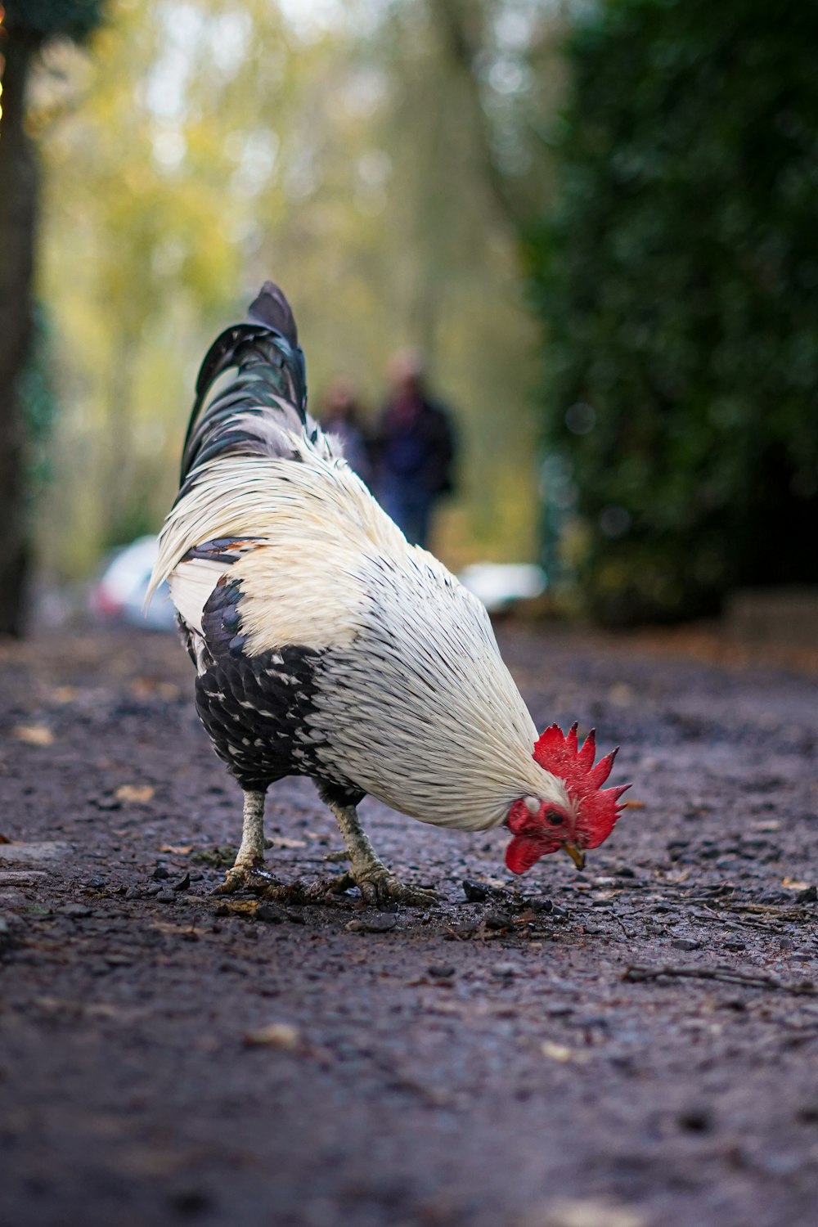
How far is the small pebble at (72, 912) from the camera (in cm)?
346.2
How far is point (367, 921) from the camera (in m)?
3.658
